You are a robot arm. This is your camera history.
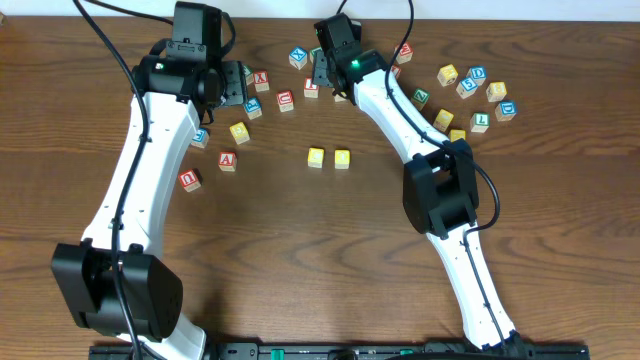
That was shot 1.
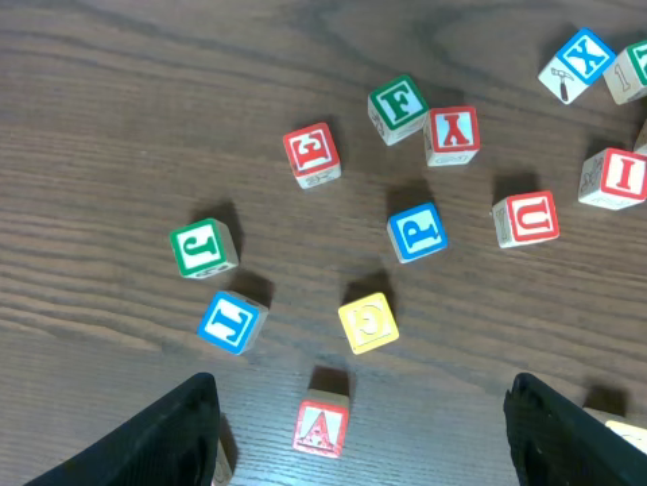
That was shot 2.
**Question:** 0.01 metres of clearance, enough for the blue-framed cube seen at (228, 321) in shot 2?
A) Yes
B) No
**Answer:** B) No

